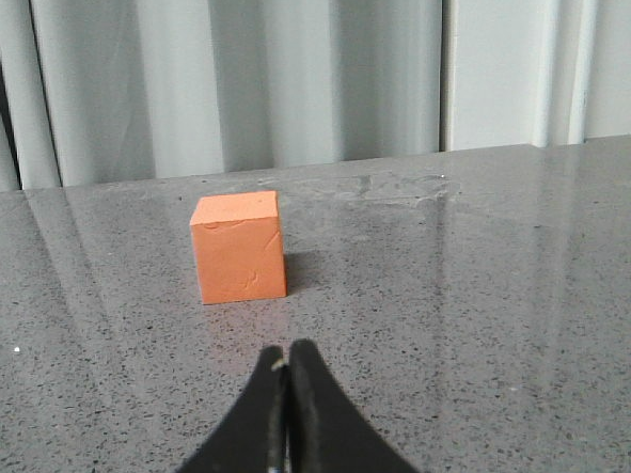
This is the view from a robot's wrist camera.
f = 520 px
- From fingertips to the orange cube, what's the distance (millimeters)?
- 243 mm
